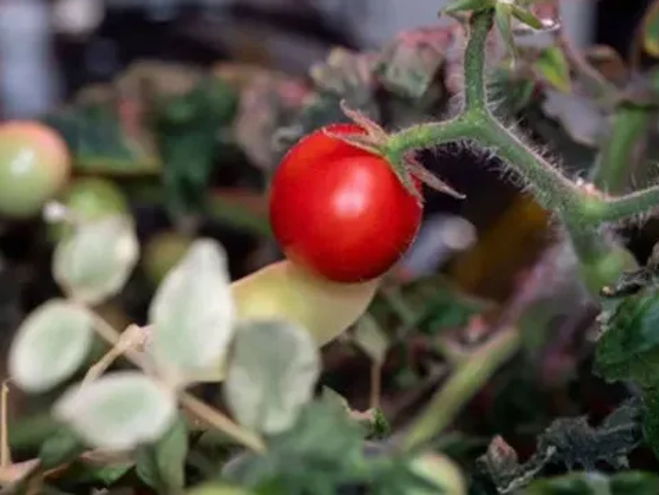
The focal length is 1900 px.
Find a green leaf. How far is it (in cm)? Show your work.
Pixel: (193, 314)
Opposite edges: (179, 380), (208, 240)
Apparent size = √((208 − 179)² + (380 − 240)²) = 143 px
Real size ≈ 1.8 cm
Distance = focal length × real size / apparent size = 1900 × 1.8 / 143 = 23.9 cm
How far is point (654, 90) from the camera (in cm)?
42.4
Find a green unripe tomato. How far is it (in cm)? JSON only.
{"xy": [20, 168], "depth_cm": 45.9}
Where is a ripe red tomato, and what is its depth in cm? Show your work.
Pixel: (341, 208)
Opposite edges: (287, 153), (393, 264)
Apparent size = √((393 − 287)² + (264 − 153)²) = 153 px
Real size ≈ 2.6 cm
Distance = focal length × real size / apparent size = 1900 × 2.6 / 153 = 32.3 cm
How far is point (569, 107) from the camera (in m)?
0.427
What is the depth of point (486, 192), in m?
0.542
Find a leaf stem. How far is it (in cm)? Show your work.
Pixel: (184, 395)
Opposite edges: (94, 323), (262, 452)
Apparent size = √((262 − 94)² + (452 − 323)²) = 212 px
Real size ≈ 2.9 cm
Distance = focal length × real size / apparent size = 1900 × 2.9 / 212 = 26.0 cm
